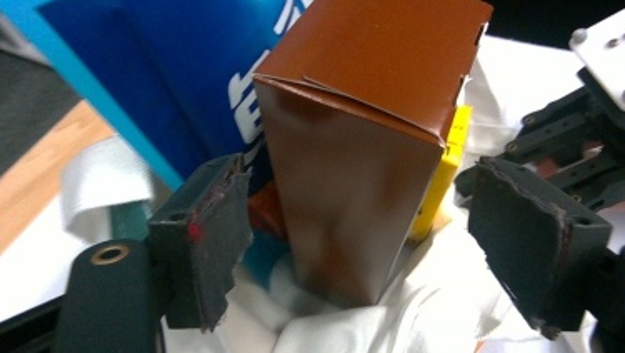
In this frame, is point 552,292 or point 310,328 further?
point 310,328

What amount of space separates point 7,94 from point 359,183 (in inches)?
64.99

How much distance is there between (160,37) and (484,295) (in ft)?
0.612

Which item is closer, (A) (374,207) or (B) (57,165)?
(A) (374,207)

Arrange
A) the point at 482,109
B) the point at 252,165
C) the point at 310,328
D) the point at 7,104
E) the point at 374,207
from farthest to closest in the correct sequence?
the point at 7,104 → the point at 482,109 → the point at 310,328 → the point at 252,165 → the point at 374,207

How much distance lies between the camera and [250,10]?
0.130m

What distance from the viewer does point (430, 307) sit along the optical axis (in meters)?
0.171

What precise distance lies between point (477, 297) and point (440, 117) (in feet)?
0.444

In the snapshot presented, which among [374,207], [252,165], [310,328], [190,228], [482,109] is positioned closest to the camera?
[190,228]

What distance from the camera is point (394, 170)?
9.9 cm

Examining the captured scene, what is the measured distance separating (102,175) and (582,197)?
0.815 feet

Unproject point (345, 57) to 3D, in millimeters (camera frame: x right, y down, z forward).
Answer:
(9, -33, 99)

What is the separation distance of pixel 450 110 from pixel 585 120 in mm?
188

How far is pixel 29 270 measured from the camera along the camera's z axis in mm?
267

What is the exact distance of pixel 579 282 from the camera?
0.226ft

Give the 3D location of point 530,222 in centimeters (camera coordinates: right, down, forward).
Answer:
(4.7, 1.0, 7.6)

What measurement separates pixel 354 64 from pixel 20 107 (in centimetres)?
156.1

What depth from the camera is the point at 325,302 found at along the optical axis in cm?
23.4

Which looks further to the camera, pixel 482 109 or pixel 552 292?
pixel 482 109

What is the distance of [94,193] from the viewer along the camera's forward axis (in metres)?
0.122

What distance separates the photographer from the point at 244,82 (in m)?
0.130

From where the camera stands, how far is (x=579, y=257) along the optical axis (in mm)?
67

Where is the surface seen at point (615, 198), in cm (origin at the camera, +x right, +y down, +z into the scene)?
(17.9, 1.3, 20.5)
